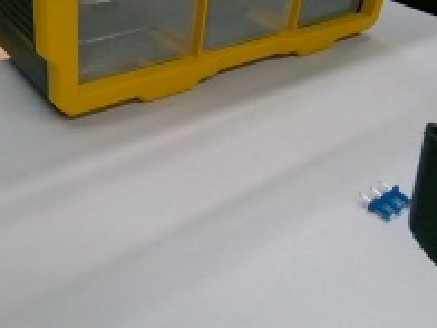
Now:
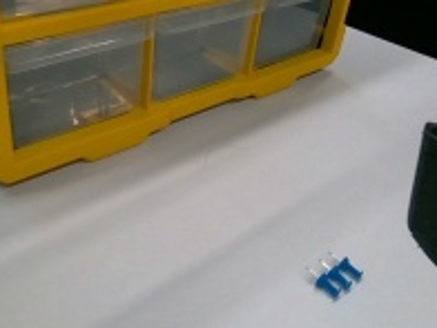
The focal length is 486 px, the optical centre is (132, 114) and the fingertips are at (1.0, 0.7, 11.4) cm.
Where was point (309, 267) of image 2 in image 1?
[361, 192]
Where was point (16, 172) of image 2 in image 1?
[79, 105]
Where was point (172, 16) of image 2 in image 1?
out of view
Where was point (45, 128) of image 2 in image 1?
[105, 67]
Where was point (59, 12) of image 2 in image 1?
out of view
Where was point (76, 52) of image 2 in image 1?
out of view
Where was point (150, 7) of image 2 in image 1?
out of view
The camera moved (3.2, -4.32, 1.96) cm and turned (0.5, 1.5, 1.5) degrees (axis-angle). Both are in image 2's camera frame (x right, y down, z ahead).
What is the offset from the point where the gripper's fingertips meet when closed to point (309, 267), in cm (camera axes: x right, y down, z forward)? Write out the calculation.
In image 1: (361, 192)
Lens distortion: small
Corrected for the turn = (361, 192) rotated by (-0.5, -1.5, -1.5) degrees = (348, 190)
Shift in y = 190 - 267 = -77 px
Pixels from centre = 190 - 114 = 76 px
Depth = (focal length × move down - pixels from centre × move ahead) / shift = (486 × (-4.32) - 76 × 1.96) / (-77) = (-2099.52 - 148.96) / (-77) = -2248.48 / (-77) = 29.2 cm
Right of the camera = (x - centre x) × depth / focal length = (309 - 132) × 29.2 / 486 = 10.6 cm
Down from the camera = (y - centre y) × depth / focal length = (267 - 114) × 29.2 / 486 = 9.2 cm
From the fingertips = (right, down, depth) - fingertips = (10.6, 9.2, 29.2) - (1.0, 0.7, 11.4) = (9.6, 8.5, 17.8) cm
Between the fingers? no
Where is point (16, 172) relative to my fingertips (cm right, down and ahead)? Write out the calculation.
In image 1: (79, 105)
Lens distortion: small
Corrected for the turn = (79, 105) rotated by (-0.5, -1.5, -1.5) degrees = (66, 111)
Shift in y = 111 - 172 = -61 px
Pixels from centre = 111 - 114 = -3 px
Depth = (focal length × move down - pixels from centre × move ahead) / shift = (486 × (-4.32) - (-3) × 1.96) / (-61) = (-2099.52 - (-5.88)) / (-61) = -2093.64 / (-61) = 34.3 cm
Right of the camera = (x - centre x) × depth / focal length = (16 - 132) × 34.3 / 486 = -8.2 cm
Down from the camera = (y - centre y) × depth / focal length = (172 - 114) × 34.3 / 486 = 4.1 cm
From the fingertips = (right, down, depth) - fingertips = (-8.2, 4.1, 34.3) - (1.0, 0.7, 11.4) = (-9.2, 3.4, 22.9) cm
Between the fingers? no
